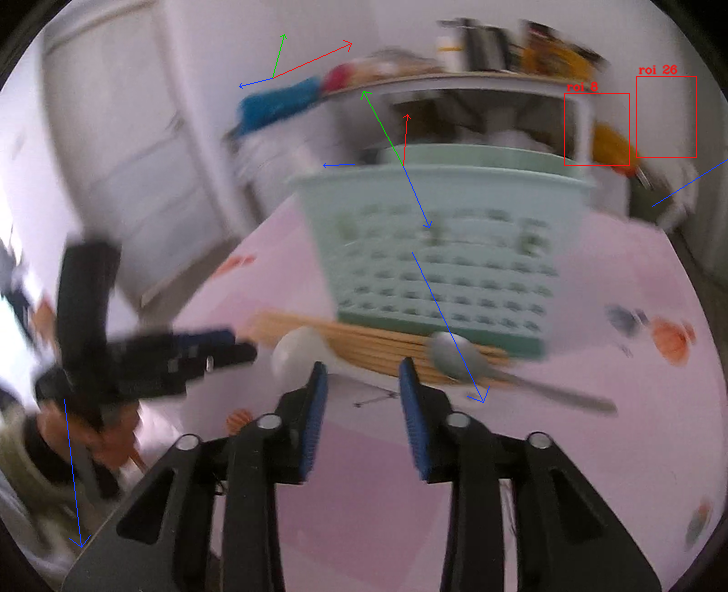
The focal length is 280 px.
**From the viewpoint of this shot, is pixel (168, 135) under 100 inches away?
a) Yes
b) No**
a

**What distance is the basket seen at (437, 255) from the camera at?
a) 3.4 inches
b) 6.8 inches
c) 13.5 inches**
b

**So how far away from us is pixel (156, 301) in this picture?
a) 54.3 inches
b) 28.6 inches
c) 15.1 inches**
a

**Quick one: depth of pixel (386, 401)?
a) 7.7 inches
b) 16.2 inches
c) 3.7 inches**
a

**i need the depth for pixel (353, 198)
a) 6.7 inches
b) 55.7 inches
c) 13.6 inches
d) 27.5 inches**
a

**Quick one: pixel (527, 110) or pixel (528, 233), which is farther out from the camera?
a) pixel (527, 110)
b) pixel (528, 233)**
a

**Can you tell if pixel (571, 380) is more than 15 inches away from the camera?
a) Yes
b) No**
b

